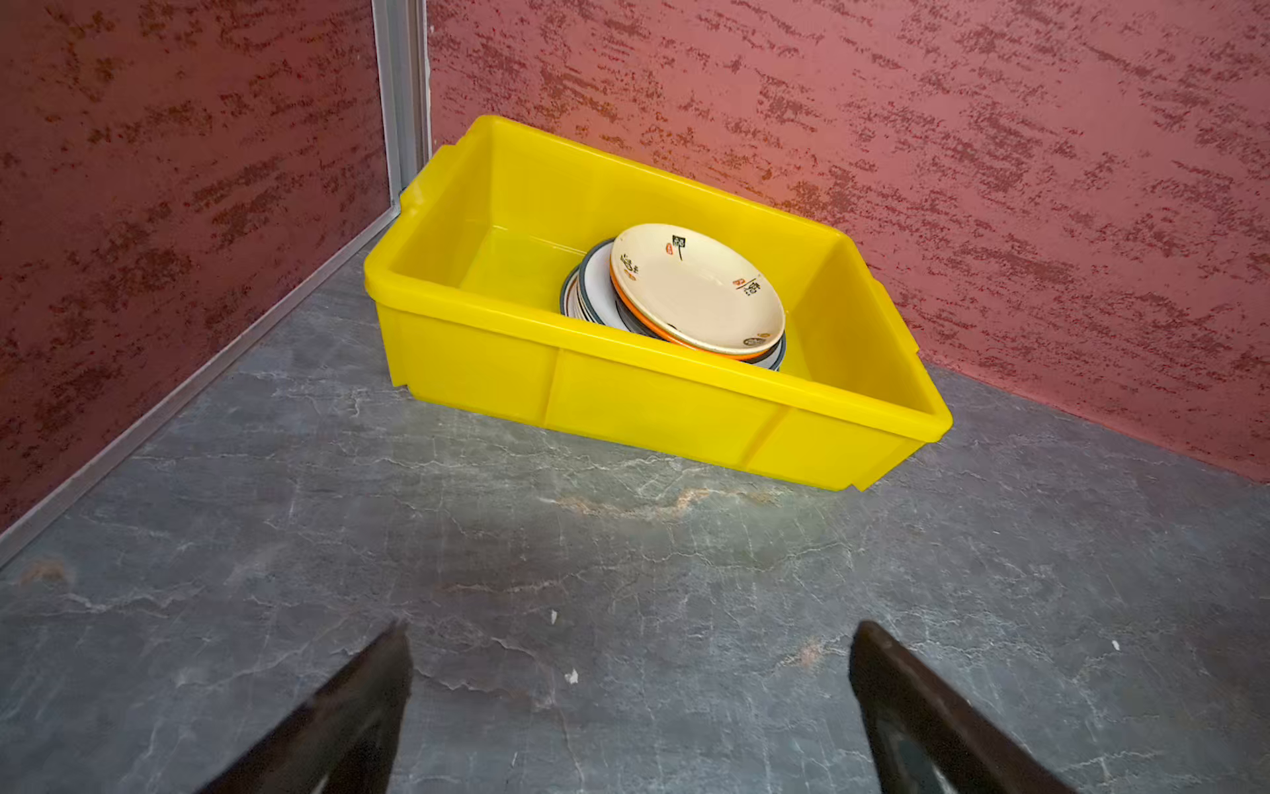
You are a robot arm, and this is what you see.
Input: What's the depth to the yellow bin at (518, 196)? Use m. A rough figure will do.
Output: Roughly 0.43 meters.
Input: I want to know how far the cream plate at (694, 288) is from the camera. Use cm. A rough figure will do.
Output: I'd estimate 39 centimeters.
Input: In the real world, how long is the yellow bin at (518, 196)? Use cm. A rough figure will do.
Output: I'd guess 36 centimeters.
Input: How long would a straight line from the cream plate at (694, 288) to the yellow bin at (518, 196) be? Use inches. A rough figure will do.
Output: About 8 inches, straight-line.
